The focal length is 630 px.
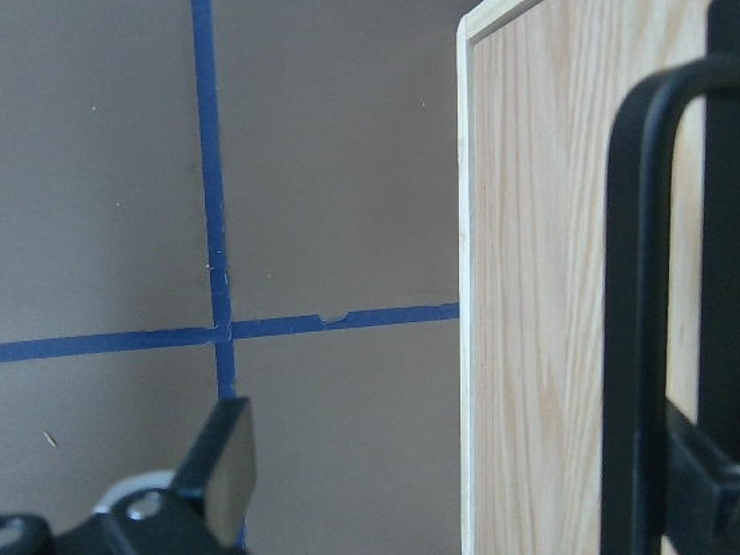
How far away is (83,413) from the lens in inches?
13.27

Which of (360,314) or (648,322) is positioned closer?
(648,322)

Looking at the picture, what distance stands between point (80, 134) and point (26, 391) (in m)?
0.135

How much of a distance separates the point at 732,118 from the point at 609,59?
82 millimetres

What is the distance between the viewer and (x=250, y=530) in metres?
0.364

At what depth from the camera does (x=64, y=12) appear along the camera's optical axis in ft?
1.011

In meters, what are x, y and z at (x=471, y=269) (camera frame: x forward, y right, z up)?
(0.350, 0.057, 0.005)

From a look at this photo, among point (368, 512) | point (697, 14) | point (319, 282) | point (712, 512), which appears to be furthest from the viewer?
point (368, 512)

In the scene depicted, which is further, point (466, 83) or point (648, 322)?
point (466, 83)

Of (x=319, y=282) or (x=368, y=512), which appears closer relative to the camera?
(x=319, y=282)

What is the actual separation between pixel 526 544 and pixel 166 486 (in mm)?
238

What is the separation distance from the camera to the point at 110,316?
33.2cm

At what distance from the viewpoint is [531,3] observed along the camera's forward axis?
0.883 feet

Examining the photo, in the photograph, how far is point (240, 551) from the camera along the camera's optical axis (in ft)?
0.277

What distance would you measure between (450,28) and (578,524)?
259 millimetres

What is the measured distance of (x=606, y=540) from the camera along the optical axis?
0.135 metres

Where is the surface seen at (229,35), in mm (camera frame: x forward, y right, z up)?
(324, -72, 125)

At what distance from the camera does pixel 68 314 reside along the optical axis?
1.078 feet

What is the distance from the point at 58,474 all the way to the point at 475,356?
0.762 ft

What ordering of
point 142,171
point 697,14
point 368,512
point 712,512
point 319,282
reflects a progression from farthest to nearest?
point 368,512, point 319,282, point 142,171, point 697,14, point 712,512

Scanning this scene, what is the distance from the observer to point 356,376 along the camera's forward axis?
0.363 metres

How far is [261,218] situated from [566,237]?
6.53 inches

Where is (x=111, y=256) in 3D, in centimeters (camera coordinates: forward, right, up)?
(32.8, -13.3, 1.1)
